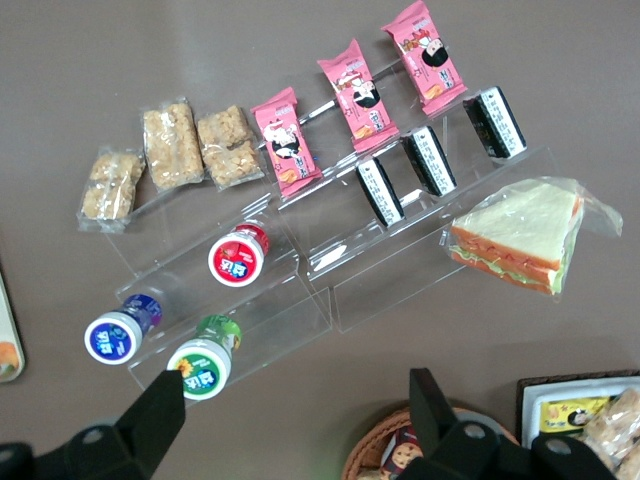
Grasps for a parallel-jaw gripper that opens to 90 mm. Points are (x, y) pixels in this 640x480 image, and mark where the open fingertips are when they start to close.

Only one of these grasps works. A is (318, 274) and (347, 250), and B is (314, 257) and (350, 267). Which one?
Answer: A

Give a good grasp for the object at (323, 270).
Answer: [[326, 252], [338, 271]]

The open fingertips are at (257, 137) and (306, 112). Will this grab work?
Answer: Yes

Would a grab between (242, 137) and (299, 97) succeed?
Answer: No

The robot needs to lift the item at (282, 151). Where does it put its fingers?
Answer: [[264, 158], [312, 136]]

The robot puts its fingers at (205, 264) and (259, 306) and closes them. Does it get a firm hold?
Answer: No

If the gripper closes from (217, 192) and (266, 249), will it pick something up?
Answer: No

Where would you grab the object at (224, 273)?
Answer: [[214, 231], [266, 276]]

